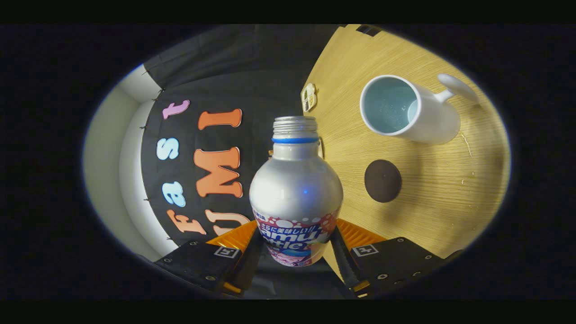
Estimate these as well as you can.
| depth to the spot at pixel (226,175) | 62.1 centimetres |
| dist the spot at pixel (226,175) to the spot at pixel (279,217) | 61.1 centimetres |
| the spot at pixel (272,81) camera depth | 58.4 centimetres |
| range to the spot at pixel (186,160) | 58.5 centimetres |
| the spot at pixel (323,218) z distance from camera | 8.5 centimetres |
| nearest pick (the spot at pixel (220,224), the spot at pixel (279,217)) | the spot at pixel (279,217) |
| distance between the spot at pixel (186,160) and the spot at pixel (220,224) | 41.0 centimetres |
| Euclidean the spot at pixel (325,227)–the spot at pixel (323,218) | 1.2 centimetres |
